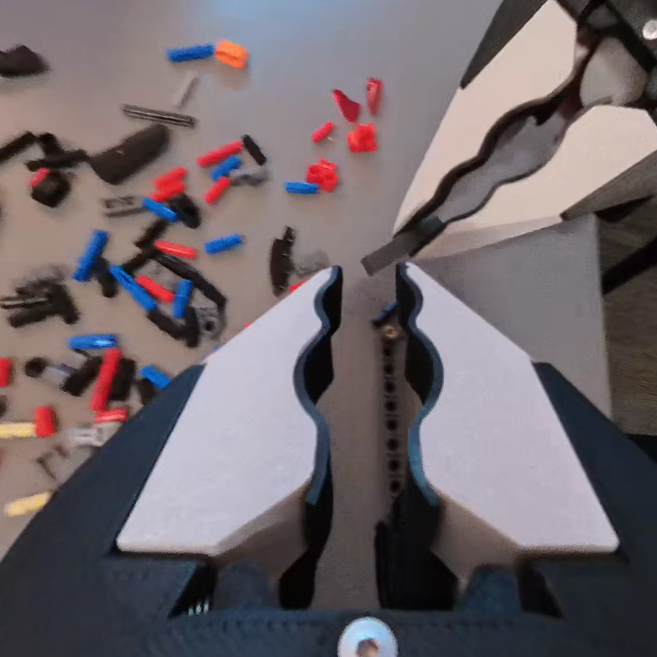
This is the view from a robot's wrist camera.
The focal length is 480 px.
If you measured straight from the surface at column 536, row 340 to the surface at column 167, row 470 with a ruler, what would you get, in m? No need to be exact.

Straight line: 0.20 m.

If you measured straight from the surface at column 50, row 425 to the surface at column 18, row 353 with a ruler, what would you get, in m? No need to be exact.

Straight line: 0.03 m.

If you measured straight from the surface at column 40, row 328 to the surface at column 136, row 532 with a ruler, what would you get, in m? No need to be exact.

Straight line: 0.16 m.

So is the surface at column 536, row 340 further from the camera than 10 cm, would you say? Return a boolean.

True

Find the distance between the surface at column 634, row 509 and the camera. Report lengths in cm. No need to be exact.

6 cm from the camera.

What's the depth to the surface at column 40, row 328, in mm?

Estimated at 196 mm.

